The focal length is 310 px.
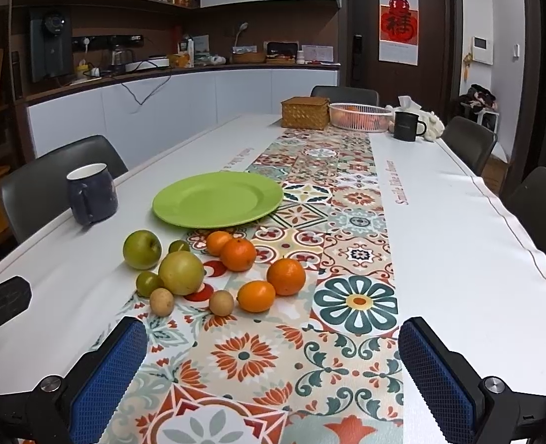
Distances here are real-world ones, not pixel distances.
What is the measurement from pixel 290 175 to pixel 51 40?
142.9cm

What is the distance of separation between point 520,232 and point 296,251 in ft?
1.385

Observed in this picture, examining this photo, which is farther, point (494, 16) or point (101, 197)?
point (494, 16)

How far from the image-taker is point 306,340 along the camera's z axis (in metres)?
0.268

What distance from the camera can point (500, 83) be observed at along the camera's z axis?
162.1 cm

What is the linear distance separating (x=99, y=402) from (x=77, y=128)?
49.94 inches

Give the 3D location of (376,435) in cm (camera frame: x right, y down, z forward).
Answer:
(7.8, 15.9, 17.9)

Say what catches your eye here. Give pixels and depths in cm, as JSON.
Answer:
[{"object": "green plate", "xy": [218, 199], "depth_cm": 52.8}, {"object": "yellow-green pear-like fruit", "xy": [181, 272], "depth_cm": 30.0}, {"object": "patterned runner", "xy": [259, 382], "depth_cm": 22.8}, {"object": "dark blue mug", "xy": [92, 194], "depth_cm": 44.5}, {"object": "green apple", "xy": [141, 249], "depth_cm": 33.9}]

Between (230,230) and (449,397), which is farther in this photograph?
(230,230)

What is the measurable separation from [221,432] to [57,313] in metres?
0.238

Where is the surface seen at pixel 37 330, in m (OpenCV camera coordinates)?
(-0.266, 0.121, 0.253)

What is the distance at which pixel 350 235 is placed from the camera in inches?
16.95

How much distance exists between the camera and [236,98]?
2.147 metres

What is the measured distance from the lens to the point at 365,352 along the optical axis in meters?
0.251

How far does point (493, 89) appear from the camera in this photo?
174.4 cm

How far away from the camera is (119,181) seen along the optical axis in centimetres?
64.2

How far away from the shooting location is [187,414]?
19.8 centimetres

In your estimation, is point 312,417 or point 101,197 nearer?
point 312,417
